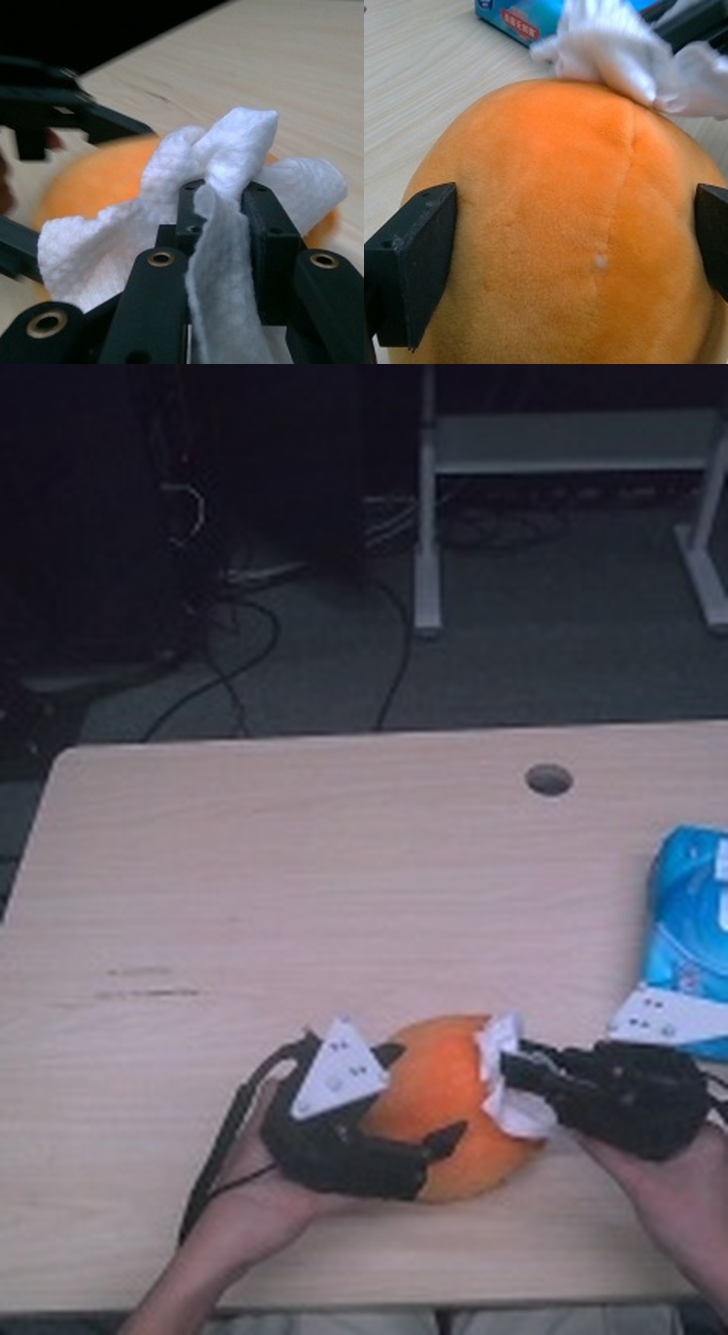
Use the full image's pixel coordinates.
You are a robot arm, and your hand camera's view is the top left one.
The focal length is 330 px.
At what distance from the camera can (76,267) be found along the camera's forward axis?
9.5cm

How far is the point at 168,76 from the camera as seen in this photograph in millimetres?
436

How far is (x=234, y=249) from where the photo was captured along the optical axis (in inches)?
3.18

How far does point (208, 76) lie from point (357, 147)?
0.214 m

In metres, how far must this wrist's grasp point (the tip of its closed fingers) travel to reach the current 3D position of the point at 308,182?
0.039

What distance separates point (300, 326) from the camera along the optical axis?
65 millimetres

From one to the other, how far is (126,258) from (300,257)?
0.053m

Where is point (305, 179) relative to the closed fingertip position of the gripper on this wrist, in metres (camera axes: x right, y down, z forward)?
(0.036, -0.007, 0.012)

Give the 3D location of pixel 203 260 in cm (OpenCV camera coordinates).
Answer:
(0.5, 1.7, 7.3)

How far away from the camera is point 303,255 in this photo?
6.9 centimetres

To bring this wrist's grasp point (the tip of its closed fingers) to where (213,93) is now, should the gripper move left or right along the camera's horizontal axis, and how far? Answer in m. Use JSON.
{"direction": "right", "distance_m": 0.024}

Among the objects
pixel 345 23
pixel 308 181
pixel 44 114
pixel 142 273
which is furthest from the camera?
pixel 345 23

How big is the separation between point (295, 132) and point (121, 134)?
166 millimetres

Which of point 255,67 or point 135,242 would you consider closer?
point 135,242

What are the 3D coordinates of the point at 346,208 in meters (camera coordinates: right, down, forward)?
(0.106, 0.017, 0.210)

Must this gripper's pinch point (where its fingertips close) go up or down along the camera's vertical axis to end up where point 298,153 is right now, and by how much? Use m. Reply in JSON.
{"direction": "up", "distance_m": 0.029}

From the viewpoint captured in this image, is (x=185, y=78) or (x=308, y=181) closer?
(x=308, y=181)

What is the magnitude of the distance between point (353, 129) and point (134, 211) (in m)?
0.231

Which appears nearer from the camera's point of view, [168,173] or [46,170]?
[168,173]

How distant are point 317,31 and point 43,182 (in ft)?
1.266

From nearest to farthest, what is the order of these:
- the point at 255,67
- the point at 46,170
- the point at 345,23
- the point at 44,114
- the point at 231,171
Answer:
the point at 231,171 < the point at 44,114 < the point at 46,170 < the point at 255,67 < the point at 345,23

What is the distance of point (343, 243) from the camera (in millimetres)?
193

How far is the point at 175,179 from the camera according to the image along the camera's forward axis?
4.12 inches

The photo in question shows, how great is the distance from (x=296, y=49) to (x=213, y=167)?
1.187 feet

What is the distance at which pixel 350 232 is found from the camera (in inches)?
7.74

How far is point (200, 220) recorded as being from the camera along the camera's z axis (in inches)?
3.19

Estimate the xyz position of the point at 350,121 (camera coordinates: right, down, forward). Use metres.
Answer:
(0.143, -0.051, 0.274)
